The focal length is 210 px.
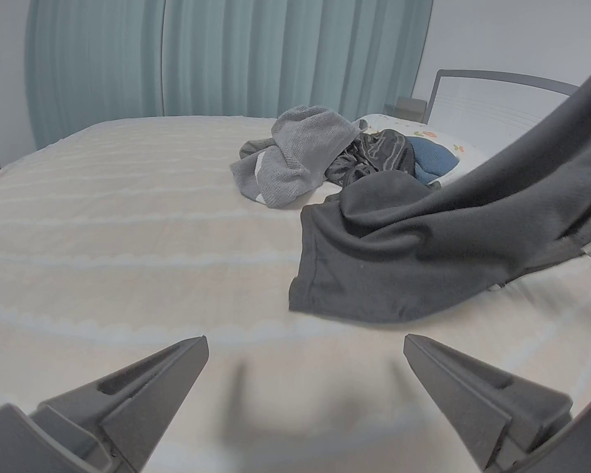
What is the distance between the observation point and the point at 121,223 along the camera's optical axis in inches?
8.58

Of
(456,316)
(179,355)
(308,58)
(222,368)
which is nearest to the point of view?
(179,355)

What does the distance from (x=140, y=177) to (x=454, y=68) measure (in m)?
1.445

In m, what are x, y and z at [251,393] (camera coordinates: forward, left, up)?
(0.109, 0.027, -0.094)

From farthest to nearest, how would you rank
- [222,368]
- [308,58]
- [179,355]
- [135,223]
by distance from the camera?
1. [308,58]
2. [135,223]
3. [222,368]
4. [179,355]

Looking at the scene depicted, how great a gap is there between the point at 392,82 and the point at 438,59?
0.372 metres

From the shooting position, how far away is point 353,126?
358 millimetres

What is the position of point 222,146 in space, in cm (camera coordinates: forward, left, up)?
(49.8, 18.3, 22.5)

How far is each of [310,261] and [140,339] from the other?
15.2 cm

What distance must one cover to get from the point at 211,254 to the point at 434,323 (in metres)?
0.212

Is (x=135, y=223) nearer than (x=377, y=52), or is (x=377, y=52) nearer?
(x=135, y=223)

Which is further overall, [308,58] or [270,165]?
[308,58]

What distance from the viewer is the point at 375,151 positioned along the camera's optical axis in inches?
14.00

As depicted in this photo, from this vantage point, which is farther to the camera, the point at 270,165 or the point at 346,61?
the point at 346,61

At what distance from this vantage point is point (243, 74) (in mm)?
1113

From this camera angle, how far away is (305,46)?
1.028 metres

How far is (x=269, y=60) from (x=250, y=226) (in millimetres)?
1348

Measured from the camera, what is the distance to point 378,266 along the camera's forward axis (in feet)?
0.607

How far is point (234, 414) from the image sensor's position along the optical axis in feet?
0.321

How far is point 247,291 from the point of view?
0.171 meters

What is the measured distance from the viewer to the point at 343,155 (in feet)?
1.202

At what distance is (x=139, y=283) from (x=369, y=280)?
20.1cm

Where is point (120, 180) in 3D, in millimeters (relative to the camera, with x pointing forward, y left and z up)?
(305, 306, 96)
